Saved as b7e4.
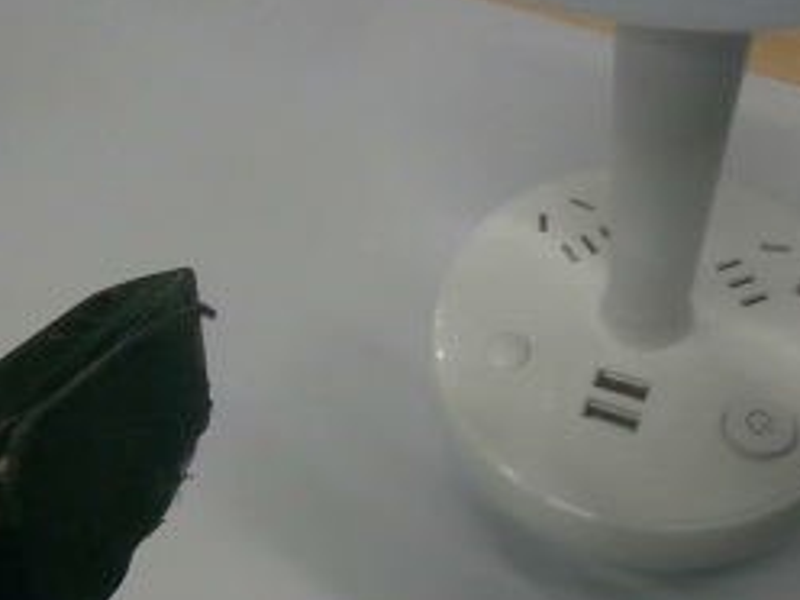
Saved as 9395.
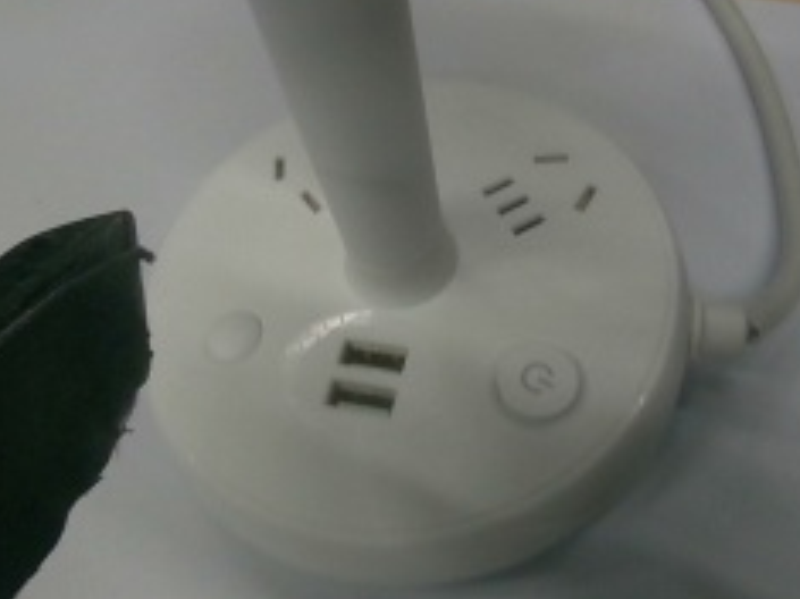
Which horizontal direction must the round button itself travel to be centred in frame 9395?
Left.
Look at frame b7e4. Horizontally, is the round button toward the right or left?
Right.
